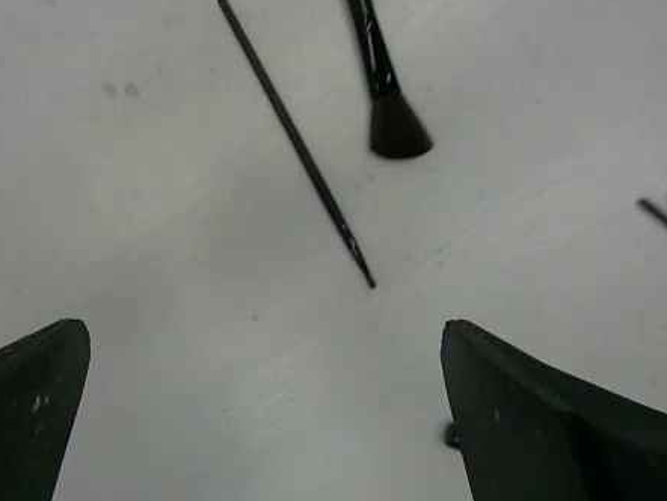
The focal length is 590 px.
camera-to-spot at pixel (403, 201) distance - 30.8 centimetres
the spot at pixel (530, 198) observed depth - 31.3 centimetres
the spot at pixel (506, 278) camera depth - 31.9 centimetres
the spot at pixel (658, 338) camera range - 33.1 centimetres
